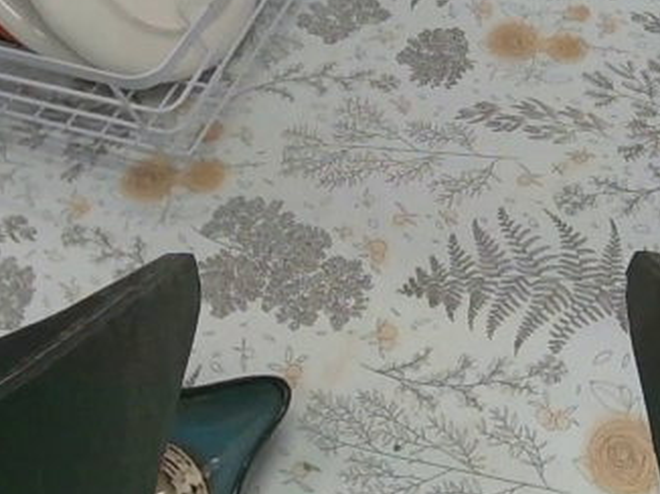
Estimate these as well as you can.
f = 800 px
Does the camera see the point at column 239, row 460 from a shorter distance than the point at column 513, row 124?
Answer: yes
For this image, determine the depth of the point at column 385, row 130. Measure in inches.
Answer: 22.3
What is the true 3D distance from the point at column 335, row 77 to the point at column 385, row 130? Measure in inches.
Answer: 2.6
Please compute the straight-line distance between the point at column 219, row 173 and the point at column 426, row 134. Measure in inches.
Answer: 5.9
